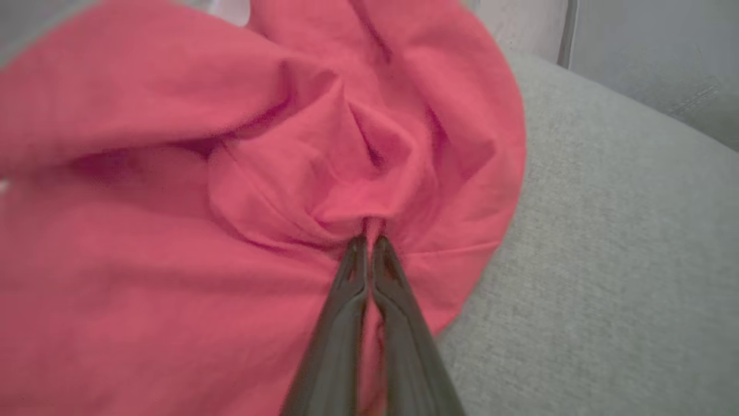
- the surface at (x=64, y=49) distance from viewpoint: 8.0 cm
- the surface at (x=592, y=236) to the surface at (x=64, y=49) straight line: 20.6 cm
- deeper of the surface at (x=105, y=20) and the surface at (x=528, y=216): the surface at (x=528, y=216)
